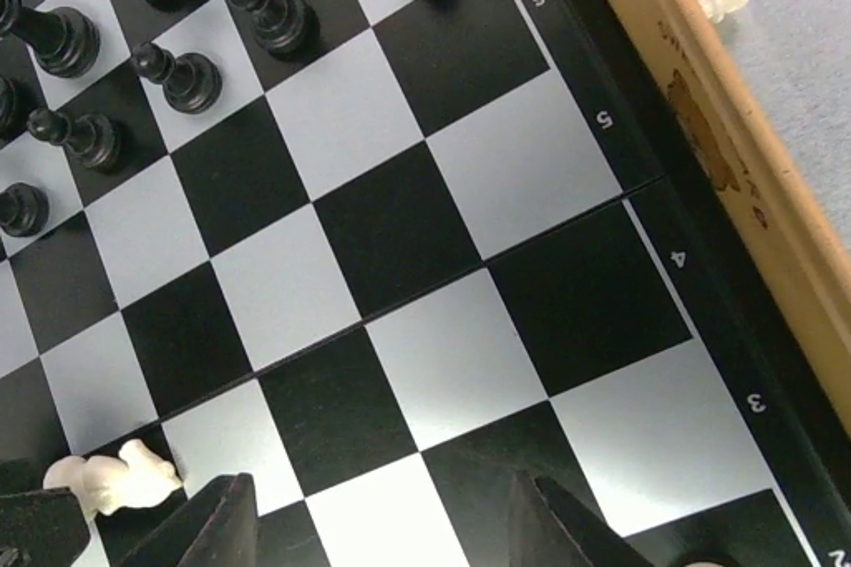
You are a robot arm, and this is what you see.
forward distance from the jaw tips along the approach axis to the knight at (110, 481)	5.5 cm
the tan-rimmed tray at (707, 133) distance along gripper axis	4.9 cm
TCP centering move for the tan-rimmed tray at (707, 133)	Right: 6.0 cm, then up: 4.6 cm
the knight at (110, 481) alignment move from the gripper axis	Left: 6.9 cm, then down: 4.5 cm
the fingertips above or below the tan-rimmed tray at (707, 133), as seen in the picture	Below
